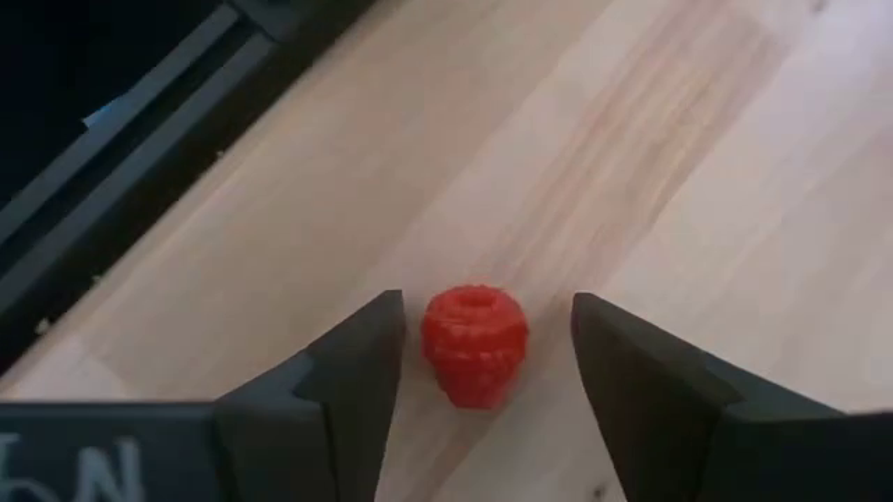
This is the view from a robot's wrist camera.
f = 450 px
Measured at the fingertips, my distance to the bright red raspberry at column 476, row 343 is 1.5 cm.
